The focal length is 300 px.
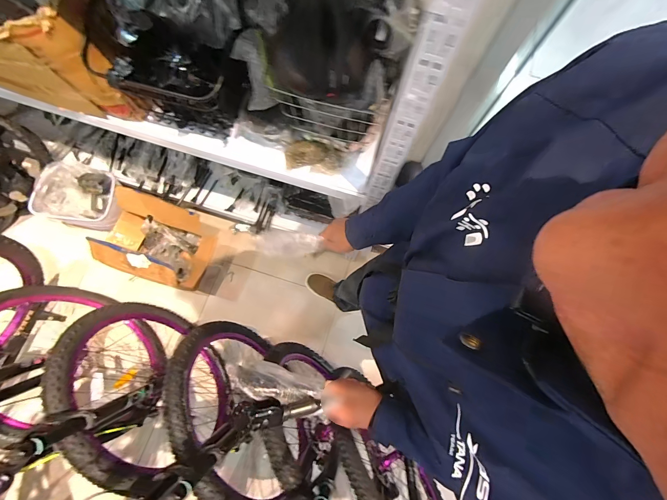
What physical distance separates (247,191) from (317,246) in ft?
2.362

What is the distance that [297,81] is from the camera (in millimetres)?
564

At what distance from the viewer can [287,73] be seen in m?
0.552

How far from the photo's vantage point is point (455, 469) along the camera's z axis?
0.275 metres

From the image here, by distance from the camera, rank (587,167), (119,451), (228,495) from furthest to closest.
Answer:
(119,451), (228,495), (587,167)

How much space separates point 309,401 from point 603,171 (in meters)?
0.524

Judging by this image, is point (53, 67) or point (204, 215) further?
point (204, 215)

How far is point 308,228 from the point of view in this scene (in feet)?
4.422

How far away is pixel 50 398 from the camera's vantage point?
73.5 centimetres

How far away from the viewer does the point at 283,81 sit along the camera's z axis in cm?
56.6

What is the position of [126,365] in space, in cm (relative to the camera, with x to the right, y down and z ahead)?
(-80.1, 44.6, 117.3)

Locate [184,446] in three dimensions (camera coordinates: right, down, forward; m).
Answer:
(-0.366, 0.481, 0.741)

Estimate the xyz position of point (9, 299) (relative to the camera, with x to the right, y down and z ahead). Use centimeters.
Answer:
(-106.7, 16.4, 99.7)

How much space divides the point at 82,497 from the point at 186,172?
124.4 centimetres

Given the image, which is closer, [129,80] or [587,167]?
[587,167]

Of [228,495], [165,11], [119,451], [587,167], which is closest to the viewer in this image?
[587,167]

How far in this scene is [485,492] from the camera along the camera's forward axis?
0.818 ft

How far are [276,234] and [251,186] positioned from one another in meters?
0.675

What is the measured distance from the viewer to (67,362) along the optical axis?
808mm

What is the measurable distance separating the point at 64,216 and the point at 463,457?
1540 mm

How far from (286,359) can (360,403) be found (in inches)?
25.70

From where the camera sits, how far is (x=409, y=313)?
0.354 metres

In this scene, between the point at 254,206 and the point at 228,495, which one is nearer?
the point at 228,495
